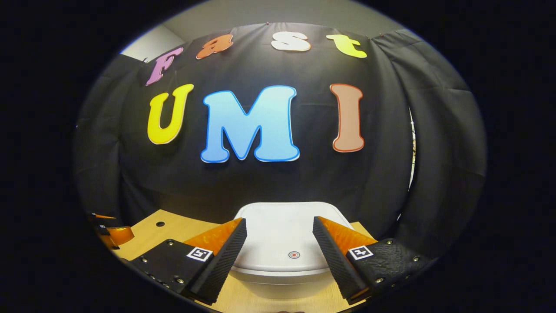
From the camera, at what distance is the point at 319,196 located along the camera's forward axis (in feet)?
1.70

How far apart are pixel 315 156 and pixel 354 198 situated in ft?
0.96

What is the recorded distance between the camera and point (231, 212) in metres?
0.53

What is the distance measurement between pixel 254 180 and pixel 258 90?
38.2 centimetres

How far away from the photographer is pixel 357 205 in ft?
1.76

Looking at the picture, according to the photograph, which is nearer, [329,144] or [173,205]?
[329,144]

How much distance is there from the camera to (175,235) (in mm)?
403

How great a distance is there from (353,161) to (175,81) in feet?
3.07

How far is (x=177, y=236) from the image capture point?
40.3 centimetres

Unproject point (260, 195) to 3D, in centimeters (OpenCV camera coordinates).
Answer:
(-6.5, 15.0, 50.7)

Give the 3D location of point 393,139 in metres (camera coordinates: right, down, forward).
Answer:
(0.520, -0.106, 0.457)

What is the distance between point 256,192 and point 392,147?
0.64 meters

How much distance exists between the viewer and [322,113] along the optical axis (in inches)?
18.12

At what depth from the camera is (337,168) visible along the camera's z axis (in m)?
0.50

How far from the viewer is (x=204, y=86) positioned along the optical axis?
0.45m

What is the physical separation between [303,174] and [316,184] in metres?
0.07

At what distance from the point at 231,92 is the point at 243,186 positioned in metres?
0.41

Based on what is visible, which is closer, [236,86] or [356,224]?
[236,86]

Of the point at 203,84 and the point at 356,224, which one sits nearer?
the point at 203,84

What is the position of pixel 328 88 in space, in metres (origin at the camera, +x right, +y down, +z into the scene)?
(0.196, -0.317, 0.450)

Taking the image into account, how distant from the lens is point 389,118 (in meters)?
0.45
